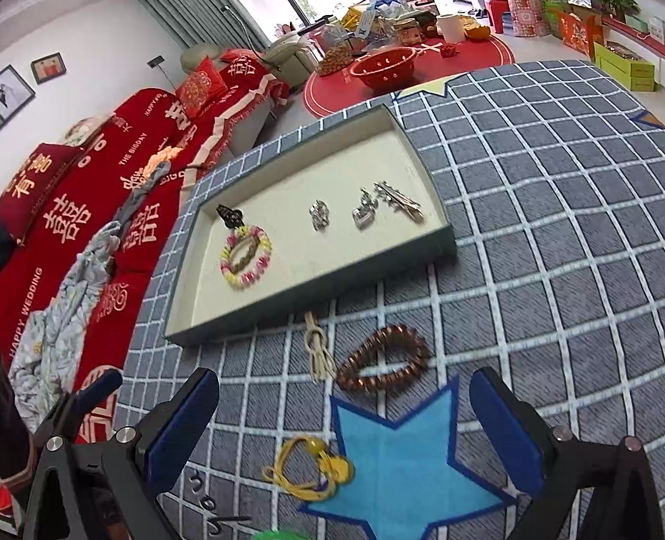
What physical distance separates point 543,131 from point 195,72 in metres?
2.297

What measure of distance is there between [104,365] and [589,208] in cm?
107.0

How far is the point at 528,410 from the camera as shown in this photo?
0.070m

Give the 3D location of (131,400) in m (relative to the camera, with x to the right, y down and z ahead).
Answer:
(-0.278, 0.174, 0.312)

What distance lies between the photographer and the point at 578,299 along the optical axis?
140 millimetres

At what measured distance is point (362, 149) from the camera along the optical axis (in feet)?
1.072

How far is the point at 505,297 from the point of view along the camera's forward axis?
0.555ft

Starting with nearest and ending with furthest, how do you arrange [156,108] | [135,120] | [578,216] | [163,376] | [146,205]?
[578,216]
[163,376]
[146,205]
[135,120]
[156,108]

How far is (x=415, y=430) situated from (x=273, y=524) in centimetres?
12.7

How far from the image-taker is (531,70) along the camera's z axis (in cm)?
27.7

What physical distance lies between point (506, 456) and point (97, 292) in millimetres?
1264

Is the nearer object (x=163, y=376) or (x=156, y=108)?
(x=163, y=376)

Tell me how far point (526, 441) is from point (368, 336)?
146mm

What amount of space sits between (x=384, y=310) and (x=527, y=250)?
11.3cm

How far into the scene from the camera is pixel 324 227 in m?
0.280

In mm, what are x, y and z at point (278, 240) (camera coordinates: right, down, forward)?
(-56, -31, 305)

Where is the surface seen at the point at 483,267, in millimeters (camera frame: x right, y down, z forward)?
(104, -3, 187)

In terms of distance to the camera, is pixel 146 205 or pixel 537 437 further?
pixel 146 205

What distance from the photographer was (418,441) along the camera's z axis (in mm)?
149

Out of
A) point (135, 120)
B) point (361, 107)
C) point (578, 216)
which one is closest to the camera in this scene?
point (578, 216)

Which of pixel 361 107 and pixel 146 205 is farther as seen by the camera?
pixel 146 205

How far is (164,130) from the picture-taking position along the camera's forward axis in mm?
1634

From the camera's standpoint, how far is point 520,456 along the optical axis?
0.060 metres
